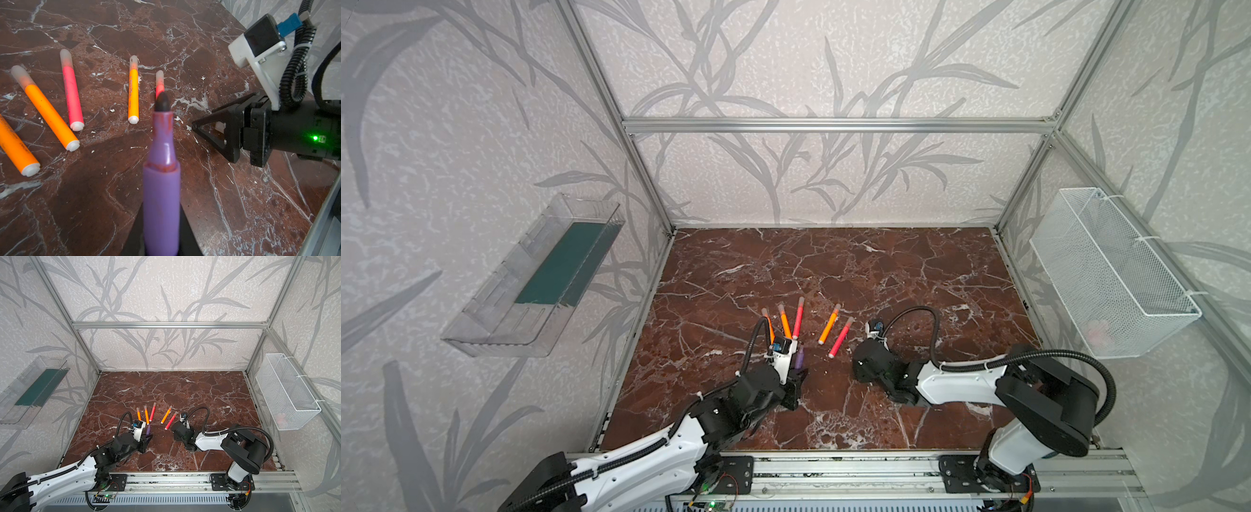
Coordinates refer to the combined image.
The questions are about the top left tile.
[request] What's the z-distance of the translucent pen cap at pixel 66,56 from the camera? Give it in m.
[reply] 0.21 m
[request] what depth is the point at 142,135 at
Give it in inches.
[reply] 8 in
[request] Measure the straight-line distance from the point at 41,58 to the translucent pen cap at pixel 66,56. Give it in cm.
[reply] 4 cm
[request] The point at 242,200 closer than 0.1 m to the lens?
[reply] Nope
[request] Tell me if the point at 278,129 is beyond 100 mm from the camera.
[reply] Yep
